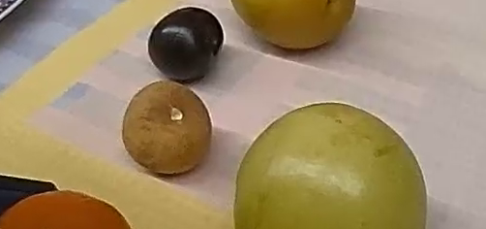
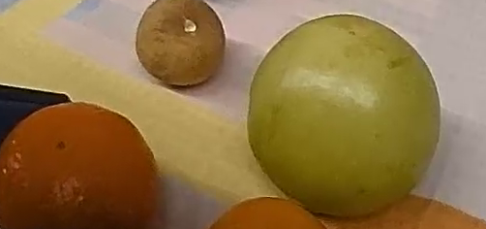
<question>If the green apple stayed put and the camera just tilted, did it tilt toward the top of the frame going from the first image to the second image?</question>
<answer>no</answer>
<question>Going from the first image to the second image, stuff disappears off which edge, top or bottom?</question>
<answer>top</answer>
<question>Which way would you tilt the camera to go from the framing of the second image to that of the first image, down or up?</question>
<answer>up</answer>
